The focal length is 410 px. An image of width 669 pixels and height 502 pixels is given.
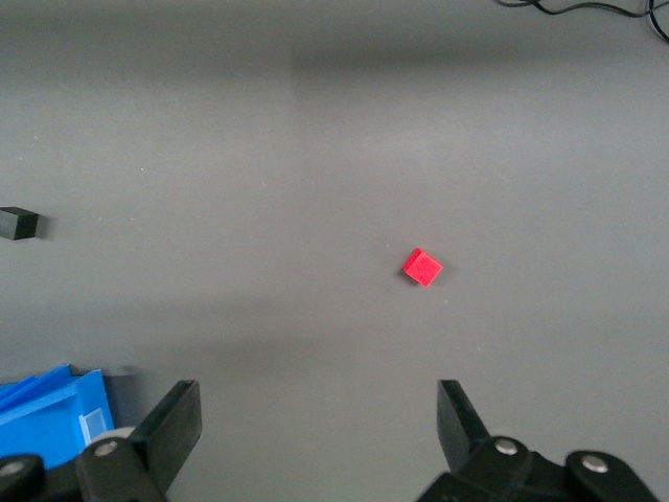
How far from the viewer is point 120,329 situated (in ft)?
1.907

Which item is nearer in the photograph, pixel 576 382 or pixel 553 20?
pixel 553 20

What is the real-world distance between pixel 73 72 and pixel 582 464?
663 mm

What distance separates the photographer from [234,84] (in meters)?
0.530

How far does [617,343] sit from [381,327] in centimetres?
34.1

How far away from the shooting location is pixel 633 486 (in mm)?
88

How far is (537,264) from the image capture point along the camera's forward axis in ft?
1.838

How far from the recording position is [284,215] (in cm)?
55.4

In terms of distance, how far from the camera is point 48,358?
589mm

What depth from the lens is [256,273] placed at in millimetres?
567

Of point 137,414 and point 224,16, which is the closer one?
point 224,16

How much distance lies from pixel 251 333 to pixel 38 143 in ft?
1.275

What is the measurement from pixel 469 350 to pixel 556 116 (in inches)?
13.39

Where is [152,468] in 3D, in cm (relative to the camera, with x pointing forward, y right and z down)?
(11.5, -5.3, 6.2)

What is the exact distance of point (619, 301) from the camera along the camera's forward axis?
1.860 feet

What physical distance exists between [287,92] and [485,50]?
263 mm

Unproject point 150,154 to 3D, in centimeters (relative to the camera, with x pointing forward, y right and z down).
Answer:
(54.5, -25.3, -13.3)

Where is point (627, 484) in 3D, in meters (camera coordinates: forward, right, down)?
(0.089, 0.064, 0.051)

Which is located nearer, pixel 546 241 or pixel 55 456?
pixel 546 241

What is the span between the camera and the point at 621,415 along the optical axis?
0.592 metres

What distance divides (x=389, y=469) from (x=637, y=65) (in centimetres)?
65.6
